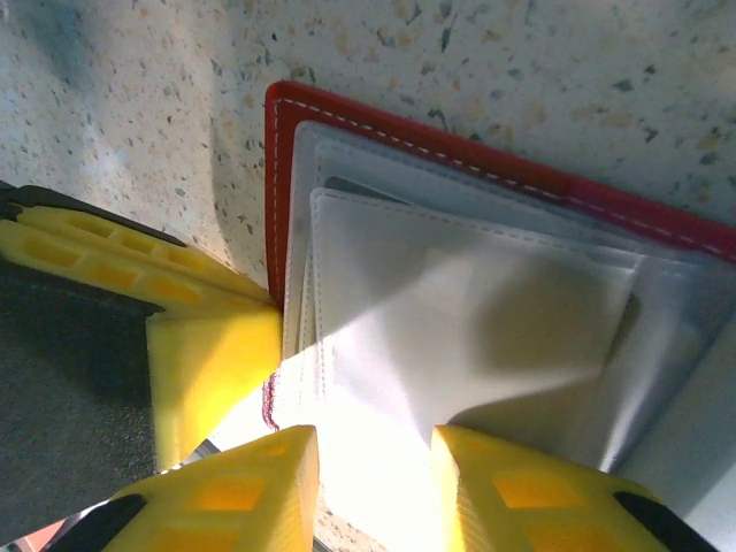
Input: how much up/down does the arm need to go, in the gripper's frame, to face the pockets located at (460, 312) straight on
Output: Up: 33 millimeters
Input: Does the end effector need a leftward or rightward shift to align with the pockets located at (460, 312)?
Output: Right
